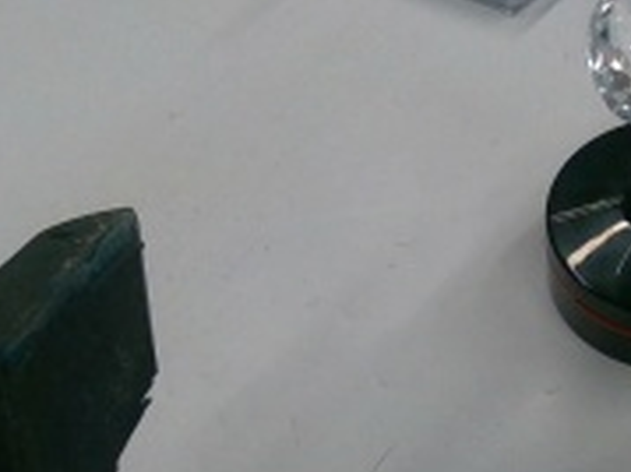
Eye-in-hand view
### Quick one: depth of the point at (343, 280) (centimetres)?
About 19.1 cm

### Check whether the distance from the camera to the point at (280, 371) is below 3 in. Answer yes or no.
No

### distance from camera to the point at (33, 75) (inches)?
About 11.4 in

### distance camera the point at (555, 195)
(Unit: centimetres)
About 16.3 cm

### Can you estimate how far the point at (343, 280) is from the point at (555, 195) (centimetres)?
About 5.6 cm

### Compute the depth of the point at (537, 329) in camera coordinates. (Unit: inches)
About 6.6 in

